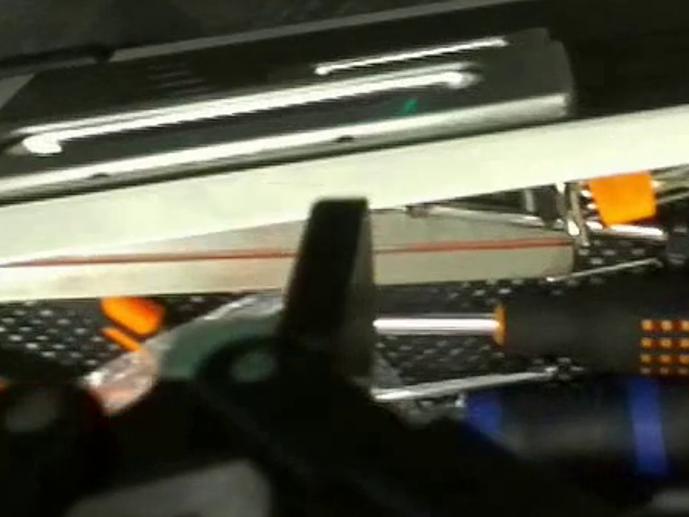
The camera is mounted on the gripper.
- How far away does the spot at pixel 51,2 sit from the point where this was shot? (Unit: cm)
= 120.9
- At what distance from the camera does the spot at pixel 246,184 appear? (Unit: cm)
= 33.5
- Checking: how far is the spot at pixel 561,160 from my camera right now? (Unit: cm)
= 32.4
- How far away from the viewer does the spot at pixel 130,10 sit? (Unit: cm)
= 120.2
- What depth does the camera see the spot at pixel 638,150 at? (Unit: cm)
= 31.9
